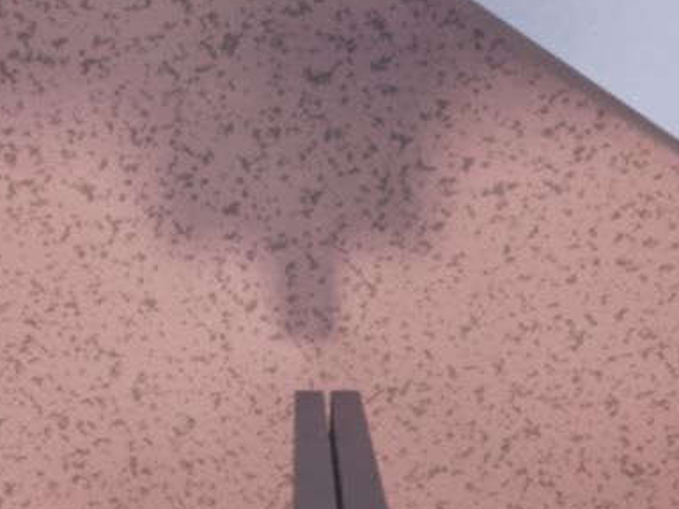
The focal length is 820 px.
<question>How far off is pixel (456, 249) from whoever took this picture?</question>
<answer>Pixel (456, 249) sits about 16.6 cm away.</answer>
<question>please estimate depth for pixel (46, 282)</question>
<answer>Looks like 16.0 cm.</answer>
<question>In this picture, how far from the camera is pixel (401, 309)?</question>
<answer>Looks like 17.0 cm.</answer>
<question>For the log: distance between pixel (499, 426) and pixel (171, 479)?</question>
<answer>Best guess: 7.2 cm.</answer>
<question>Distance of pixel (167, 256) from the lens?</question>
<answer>Close to 16.1 cm.</answer>
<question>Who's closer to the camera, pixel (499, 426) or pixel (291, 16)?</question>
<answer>Pixel (291, 16) is in front.</answer>
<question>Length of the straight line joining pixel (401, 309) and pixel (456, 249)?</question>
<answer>About 1.7 cm apart.</answer>
